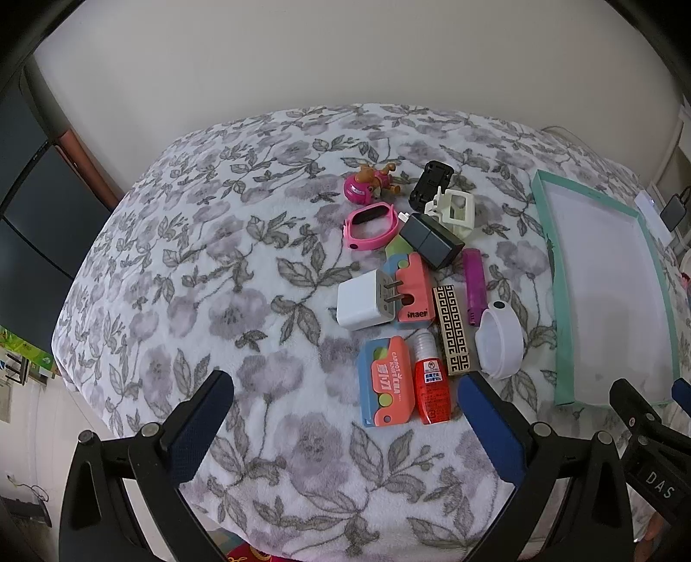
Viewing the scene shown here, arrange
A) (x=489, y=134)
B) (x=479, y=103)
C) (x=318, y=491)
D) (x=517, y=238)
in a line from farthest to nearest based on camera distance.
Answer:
(x=479, y=103)
(x=489, y=134)
(x=517, y=238)
(x=318, y=491)

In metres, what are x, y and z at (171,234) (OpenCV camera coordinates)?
(-0.277, -0.101, 0.353)

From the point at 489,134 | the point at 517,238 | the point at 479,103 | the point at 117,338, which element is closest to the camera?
the point at 517,238

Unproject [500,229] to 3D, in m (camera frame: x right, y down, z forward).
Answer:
(0.179, -0.077, 0.260)

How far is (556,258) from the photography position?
209mm

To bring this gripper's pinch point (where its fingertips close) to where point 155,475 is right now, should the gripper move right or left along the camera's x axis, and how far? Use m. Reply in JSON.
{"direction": "left", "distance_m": 0.050}

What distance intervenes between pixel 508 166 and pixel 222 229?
0.422 metres

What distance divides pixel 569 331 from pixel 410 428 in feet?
0.543

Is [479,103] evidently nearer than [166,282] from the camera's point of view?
No

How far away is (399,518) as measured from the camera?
0.155 m

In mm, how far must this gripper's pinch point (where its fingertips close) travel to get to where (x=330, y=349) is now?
103

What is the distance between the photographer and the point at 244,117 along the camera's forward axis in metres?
0.552

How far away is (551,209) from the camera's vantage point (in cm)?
25.8

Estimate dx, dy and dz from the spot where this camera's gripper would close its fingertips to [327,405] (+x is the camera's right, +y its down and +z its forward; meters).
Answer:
(-0.014, 0.056, 0.080)

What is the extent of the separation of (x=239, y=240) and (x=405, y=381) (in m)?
0.256

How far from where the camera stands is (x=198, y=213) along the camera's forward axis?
1.188ft

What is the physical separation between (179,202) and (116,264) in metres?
0.171

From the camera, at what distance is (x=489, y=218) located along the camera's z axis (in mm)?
269

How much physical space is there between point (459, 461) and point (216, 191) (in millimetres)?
483

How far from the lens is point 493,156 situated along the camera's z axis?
316mm

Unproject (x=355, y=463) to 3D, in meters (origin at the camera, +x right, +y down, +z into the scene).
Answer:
(0.009, 0.133, 0.184)

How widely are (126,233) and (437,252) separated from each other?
1.867 ft

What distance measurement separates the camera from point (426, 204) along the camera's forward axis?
271 mm

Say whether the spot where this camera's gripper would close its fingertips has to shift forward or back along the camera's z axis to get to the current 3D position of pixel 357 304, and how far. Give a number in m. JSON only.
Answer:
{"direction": "forward", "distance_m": 0.083}

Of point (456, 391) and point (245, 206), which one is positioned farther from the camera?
point (245, 206)

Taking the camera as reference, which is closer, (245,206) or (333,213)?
(333,213)

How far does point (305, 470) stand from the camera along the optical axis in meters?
0.186
